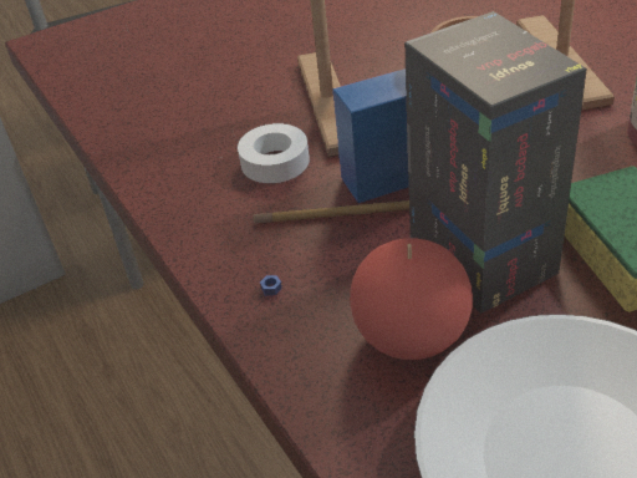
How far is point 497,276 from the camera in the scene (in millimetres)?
524

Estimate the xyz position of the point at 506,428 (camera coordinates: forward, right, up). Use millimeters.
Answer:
(469, 110, -110)

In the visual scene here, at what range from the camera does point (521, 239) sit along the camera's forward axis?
51.3 centimetres

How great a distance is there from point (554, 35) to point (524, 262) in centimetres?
34.4

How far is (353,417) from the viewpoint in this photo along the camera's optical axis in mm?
491

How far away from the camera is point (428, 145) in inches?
20.13

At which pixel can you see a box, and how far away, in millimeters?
(492,151), 449 millimeters

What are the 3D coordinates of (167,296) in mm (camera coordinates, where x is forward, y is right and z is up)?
(1784, -325, -124)

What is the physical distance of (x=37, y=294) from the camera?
6.002ft

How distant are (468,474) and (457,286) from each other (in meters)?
0.11

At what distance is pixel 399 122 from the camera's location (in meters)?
0.60

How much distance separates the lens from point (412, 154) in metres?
0.54

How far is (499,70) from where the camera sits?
453mm

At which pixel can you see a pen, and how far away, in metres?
[331,212], 0.623 metres
